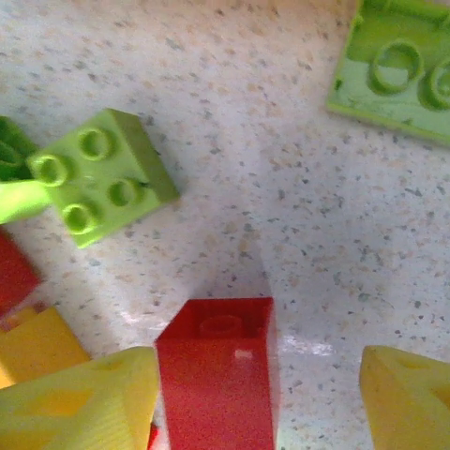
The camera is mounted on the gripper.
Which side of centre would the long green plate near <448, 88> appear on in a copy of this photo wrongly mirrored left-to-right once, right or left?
left
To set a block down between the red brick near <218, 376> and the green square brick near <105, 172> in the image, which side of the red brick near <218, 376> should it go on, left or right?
left
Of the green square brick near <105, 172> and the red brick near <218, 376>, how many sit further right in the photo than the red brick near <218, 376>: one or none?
none
